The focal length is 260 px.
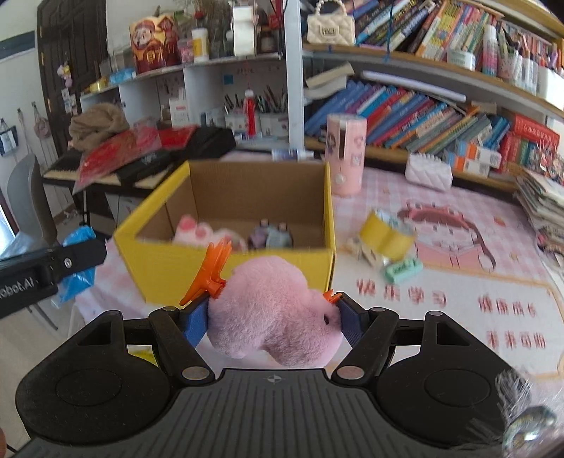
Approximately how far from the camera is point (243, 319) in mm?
107

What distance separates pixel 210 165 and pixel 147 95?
943mm

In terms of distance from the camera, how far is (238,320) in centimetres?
10.8

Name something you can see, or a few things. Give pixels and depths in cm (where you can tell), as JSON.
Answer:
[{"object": "pink plush", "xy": [279, 317], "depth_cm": 10.9}, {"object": "mint-green eraser", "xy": [403, 270], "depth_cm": 33.3}, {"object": "yellow box", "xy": [233, 271]}]

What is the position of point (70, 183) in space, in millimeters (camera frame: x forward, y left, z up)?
(749, 748, 191)

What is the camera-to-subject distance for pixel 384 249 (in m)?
0.339

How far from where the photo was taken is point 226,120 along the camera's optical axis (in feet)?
3.001

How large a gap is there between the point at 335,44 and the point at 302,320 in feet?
2.163

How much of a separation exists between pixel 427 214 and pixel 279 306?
1.584 ft

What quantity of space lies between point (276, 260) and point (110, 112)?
45.96 inches

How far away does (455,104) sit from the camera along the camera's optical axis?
529mm

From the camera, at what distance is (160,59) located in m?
0.737

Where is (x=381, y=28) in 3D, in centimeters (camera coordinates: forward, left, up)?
(47.7, -27.9, 52.8)

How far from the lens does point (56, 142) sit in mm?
1671

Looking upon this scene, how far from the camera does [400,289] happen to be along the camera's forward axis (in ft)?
1.061

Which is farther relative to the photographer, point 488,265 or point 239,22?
point 239,22

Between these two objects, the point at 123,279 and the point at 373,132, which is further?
the point at 373,132

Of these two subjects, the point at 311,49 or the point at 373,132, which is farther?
the point at 373,132
